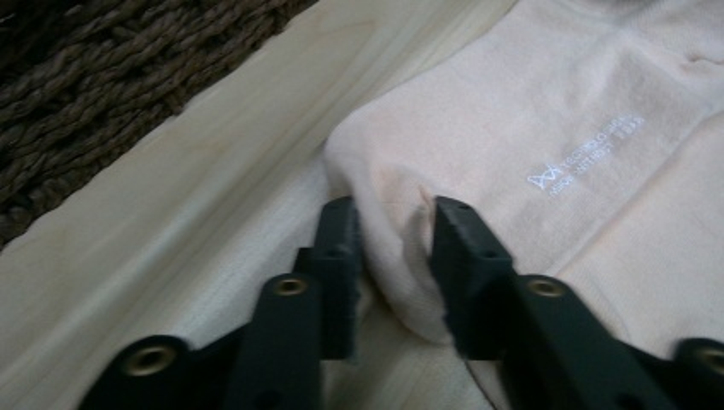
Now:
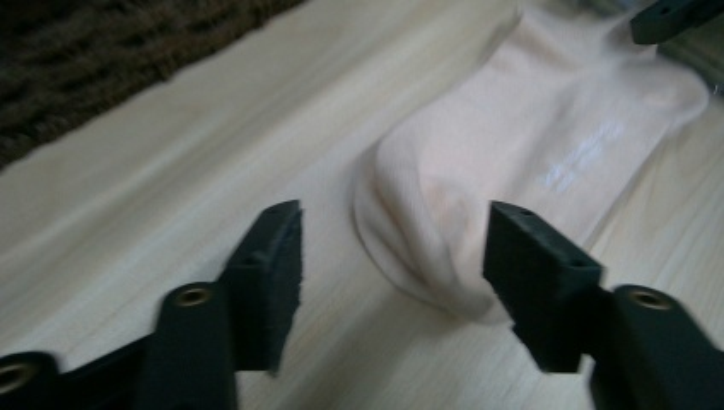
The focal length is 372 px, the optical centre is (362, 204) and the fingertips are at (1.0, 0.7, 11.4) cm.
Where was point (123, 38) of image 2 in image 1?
[121, 75]
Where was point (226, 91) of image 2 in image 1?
[247, 116]
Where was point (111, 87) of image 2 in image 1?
[112, 134]
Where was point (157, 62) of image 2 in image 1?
[164, 95]
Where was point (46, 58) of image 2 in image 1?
[25, 114]
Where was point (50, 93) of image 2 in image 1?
[38, 154]
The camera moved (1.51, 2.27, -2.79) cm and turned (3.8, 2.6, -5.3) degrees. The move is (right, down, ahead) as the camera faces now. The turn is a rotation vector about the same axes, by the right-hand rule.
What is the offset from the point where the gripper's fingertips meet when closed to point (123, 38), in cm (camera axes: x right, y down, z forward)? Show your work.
Same point in image 1: (121, 75)
Lens distortion: small
With the camera's turn undone = (121, 75) rotated by (-3.8, -2.6, 5.3) degrees = (114, 76)
Parallax in y = 76 − 38 = 38 px
Pixels from centre = 76 − 204 = -128 px
Depth = (focal length × move down − pixels from centre × move ahead) / parallax = (372 × 2.27 − (-128) × (-2.79)) / 38 = (844.44 − 357.12) / 38 = 487.32 / 38 = 12.8 cm
Right of the camera = (x − centre x) × depth / focal length = (123 − 362) × 12.8 / 372 = -8.2 cm
Down from the camera = (y − centre y) × depth / focal length = (38 − 204) × 12.8 / 372 = -5.7 cm
From the fingertips = (right, down, depth) − fingertips = (-8.2, -5.7, 12.8) − (1.0, 0.7, 11.4) = (-9.2, -6.4, 1.4) cm
Would the fingertips close on that exact spot? no
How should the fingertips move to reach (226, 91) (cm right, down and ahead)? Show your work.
Same point in image 1: (247, 116)
Lens distortion: small
With the camera's turn undone = (247, 116) rotated by (-3.8, -2.6, 5.3) degrees = (238, 130)
Parallax in y = 130 − 91 = 39 px
Pixels from centre = 130 − 204 = -74 px
Depth = (focal length × move down − pixels from centre × move ahead) / parallax = (372 × 2.27 − (-74) × (-2.79)) / 39 = (844.44 − 206.46) / 39 = 637.98 / 39 = 16.4 cm
Right of the camera = (x − centre x) × depth / focal length = (226 − 362) × 16.4 / 372 = -6.0 cm
Down from the camera = (y − centre y) × depth / focal length = (91 − 204) × 16.4 / 372 = -5.0 cm
From the fingertips = (right, down, depth) − fingertips = (-6.0, -5.0, 16.4) − (1.0, 0.7, 11.4) = (-7.0, -5.7, 5.0) cm
Would the fingertips close on that exact spot? no
